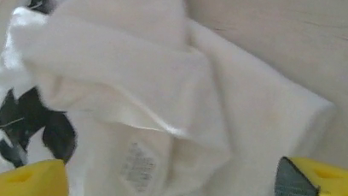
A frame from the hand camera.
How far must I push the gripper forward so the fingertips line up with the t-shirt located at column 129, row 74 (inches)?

Approximately 3.3 in.

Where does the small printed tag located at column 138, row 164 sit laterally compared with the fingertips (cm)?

Estimate: 1.9 cm left.

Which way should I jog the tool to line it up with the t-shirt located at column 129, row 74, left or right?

Hmm, left.

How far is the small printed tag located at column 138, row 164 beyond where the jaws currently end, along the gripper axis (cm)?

8.2 cm ahead.

